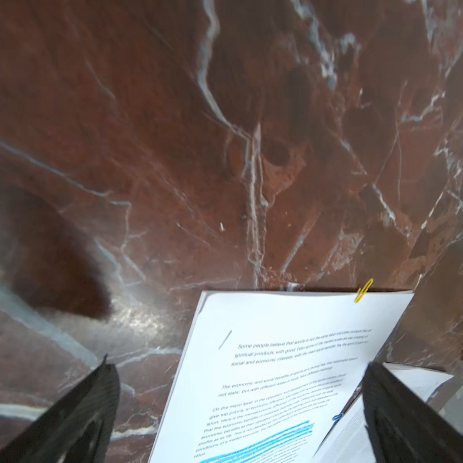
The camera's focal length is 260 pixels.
Operator: How far in front of the tool tip does the yellow paperclip seen at 364,290 sit along the approach axis, ignoring sideways offset?
a: 4.2 cm
b: 9.2 cm
c: 43.5 cm
d: 20.0 cm
Robot: b
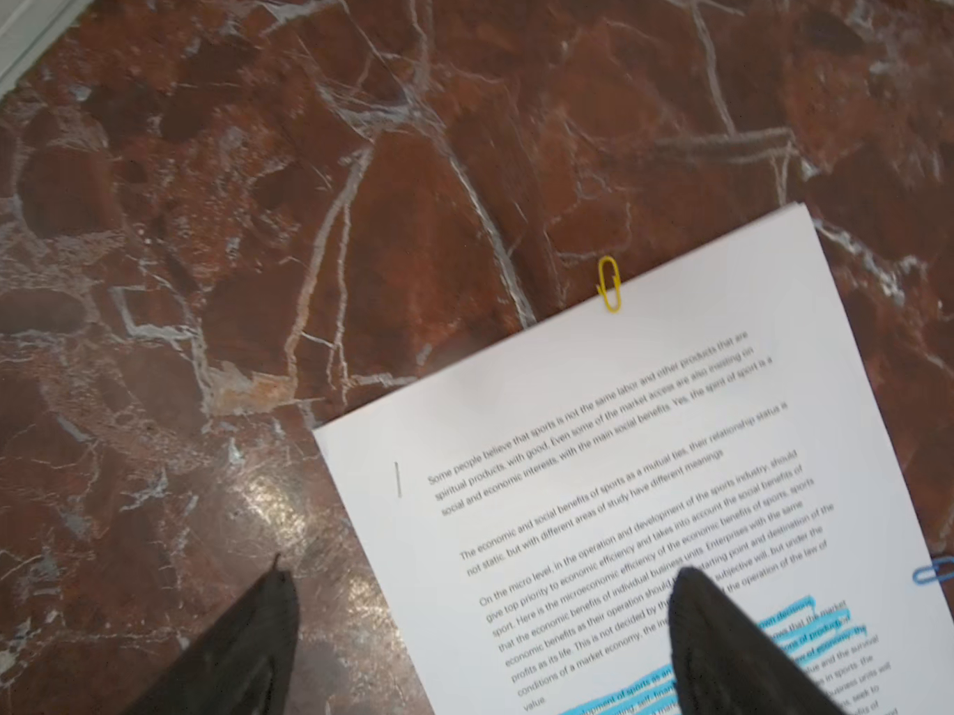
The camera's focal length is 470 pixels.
Operator: How far in front of the tool tip does the blue paperclip seen at 929,574 sit along the approach axis, ignoring sideways offset?
a: 11.7 cm
b: 4.3 cm
c: 7.1 cm
Robot: c
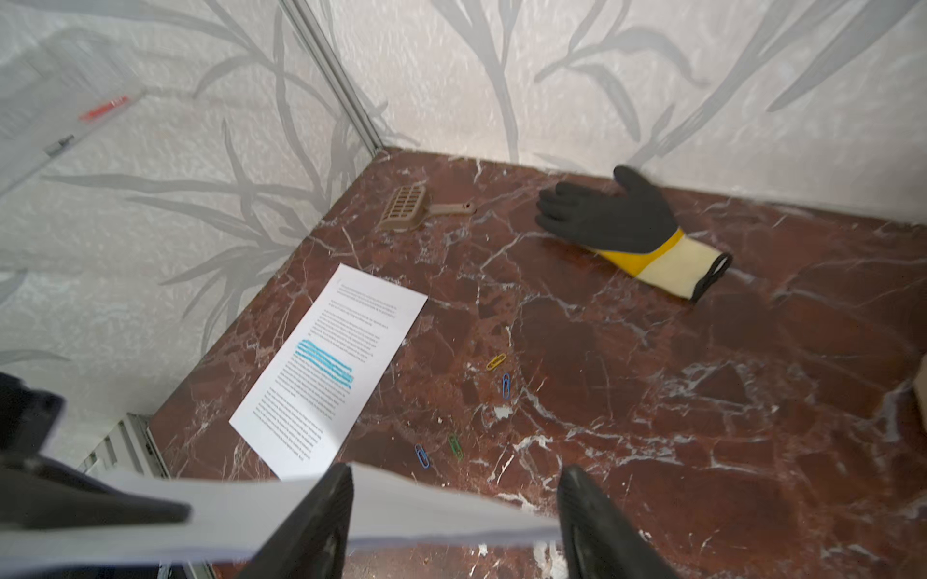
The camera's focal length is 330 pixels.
Operator: How far in front of the tool tip does the black-and-yellow glove seen at 625,227 sit along the approach axis, ignoring sideways offset?
a: 34.2 cm
b: 21.7 cm
c: 8.8 cm
d: 13.8 cm
Robot: a
